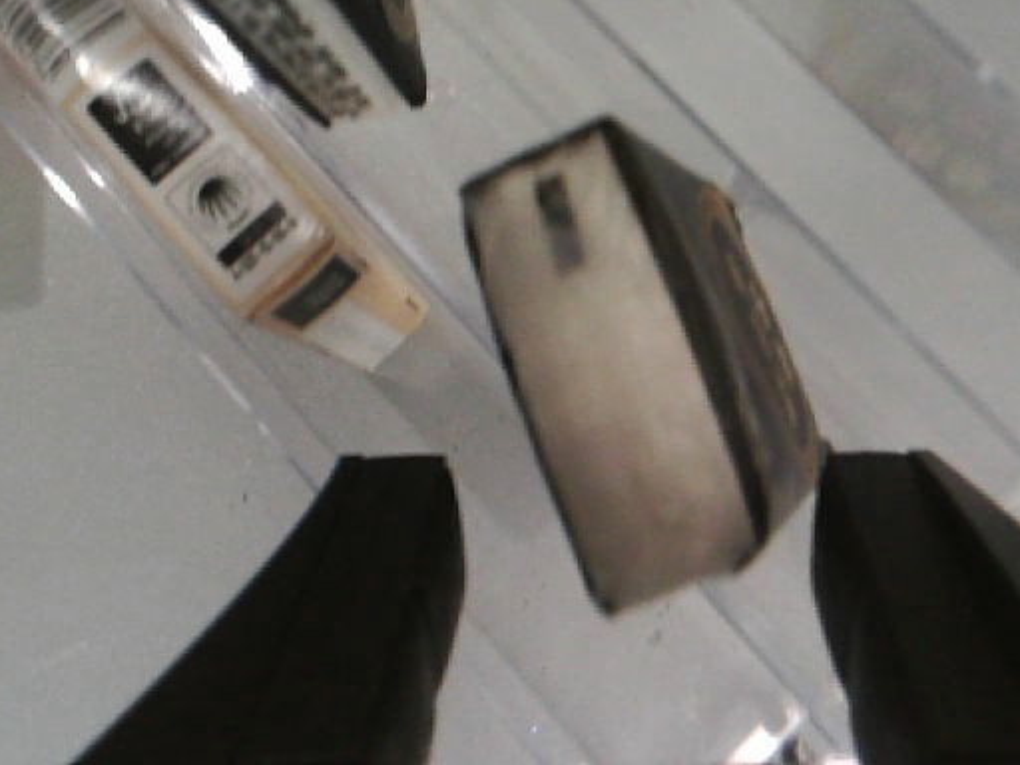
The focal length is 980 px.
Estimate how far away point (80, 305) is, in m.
0.273
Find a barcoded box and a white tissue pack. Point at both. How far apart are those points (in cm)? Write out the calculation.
Barcoded box: pixel (204, 170), depth ≈ 18.8 cm
White tissue pack: pixel (612, 379), depth ≈ 11.7 cm
Gap in the image plane ≈ 8.4 cm
Depth gap = 18.8 − 11.7 = 7.1 cm
Straight-line distance = √(gap in the image plane² + depth gap²) = √(8.4² + 7.1²) = 11.0 cm
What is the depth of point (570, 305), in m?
0.119
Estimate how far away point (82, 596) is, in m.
0.256
